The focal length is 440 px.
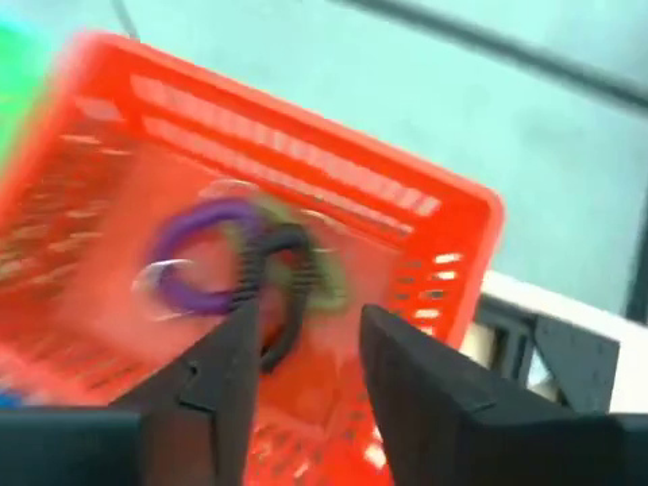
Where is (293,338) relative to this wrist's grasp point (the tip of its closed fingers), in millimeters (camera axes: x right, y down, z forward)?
(-11, 18, 62)

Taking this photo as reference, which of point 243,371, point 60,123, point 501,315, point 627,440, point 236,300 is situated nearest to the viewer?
point 627,440

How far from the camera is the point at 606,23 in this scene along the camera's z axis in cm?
150.9

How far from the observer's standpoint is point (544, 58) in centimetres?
144.8

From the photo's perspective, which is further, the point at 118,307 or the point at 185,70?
the point at 118,307

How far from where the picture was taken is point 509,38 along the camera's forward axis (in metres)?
1.447

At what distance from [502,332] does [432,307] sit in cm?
18.7

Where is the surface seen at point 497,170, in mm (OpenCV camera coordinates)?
(502, -211, 1334)

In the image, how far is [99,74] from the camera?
5.59 inches

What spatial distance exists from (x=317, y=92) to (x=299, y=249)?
1220mm

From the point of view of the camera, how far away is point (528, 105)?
139.9 centimetres

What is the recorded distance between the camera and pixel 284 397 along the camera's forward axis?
176 mm

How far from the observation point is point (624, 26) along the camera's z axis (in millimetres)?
1514

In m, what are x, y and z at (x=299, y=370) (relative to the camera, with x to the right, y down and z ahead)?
(-0.011, 0.052, 0.179)

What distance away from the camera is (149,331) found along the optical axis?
0.577ft

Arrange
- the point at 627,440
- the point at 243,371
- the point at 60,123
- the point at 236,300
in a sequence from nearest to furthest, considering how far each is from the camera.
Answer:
the point at 627,440
the point at 243,371
the point at 60,123
the point at 236,300

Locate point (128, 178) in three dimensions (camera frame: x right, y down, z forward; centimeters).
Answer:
(-8.5, -2.8, 18.3)

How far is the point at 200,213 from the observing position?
0.182 metres

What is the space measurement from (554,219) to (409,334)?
139.1 cm

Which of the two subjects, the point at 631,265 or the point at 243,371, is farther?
the point at 631,265

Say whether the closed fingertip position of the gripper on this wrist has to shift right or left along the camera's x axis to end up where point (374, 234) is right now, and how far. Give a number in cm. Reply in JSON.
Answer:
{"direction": "right", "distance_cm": 2.3}

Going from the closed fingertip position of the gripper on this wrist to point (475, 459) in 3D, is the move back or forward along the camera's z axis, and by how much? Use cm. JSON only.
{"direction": "back", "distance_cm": 4.8}

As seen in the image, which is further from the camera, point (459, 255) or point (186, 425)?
point (459, 255)

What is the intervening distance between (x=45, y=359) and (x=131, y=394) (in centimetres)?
9.5

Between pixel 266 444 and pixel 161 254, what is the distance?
87 millimetres

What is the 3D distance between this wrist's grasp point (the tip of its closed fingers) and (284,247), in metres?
0.069
